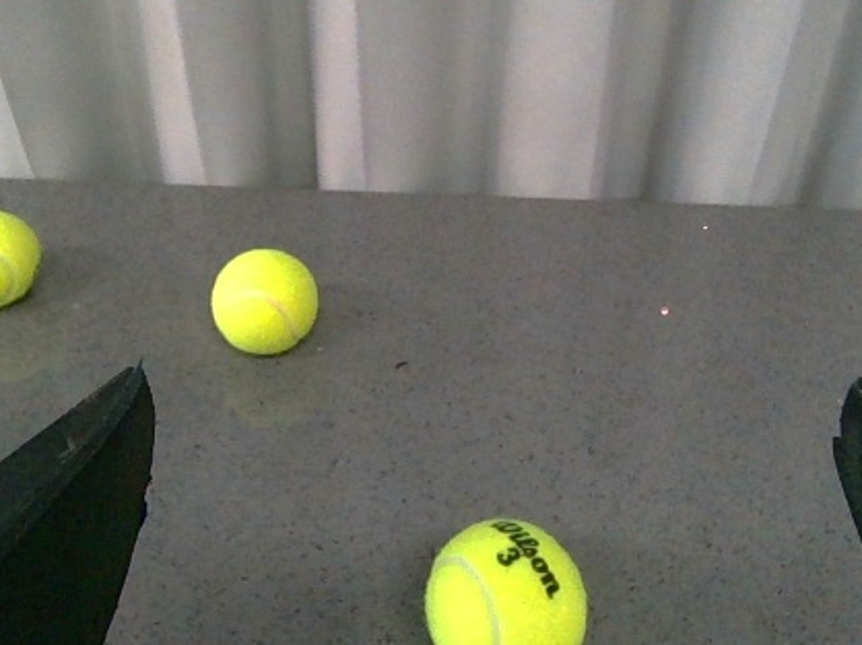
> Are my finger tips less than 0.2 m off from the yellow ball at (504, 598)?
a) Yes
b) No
b
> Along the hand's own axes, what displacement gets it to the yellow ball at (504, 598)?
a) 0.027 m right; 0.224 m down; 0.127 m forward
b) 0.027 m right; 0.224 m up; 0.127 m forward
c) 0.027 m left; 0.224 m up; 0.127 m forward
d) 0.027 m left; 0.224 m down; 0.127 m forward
a
